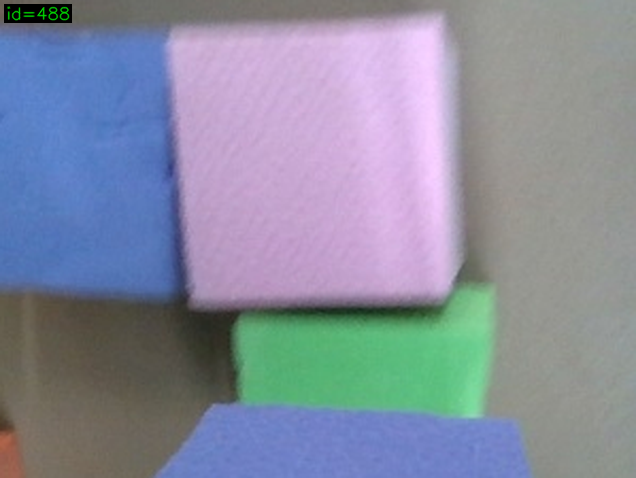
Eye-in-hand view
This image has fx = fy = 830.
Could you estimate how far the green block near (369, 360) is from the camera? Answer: 7.3 inches.
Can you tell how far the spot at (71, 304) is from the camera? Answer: 10.5 inches.
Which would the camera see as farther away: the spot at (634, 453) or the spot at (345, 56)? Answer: The spot at (634, 453).
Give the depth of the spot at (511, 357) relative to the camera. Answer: 9.5 inches.
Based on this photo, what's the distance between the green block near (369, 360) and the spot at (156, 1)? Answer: 5.0 inches.
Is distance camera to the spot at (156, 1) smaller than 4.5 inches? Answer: No.
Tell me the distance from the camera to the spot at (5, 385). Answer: 10.7 inches.
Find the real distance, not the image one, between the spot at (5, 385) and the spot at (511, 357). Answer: 6.4 inches.
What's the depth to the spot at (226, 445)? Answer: 5.3 inches.
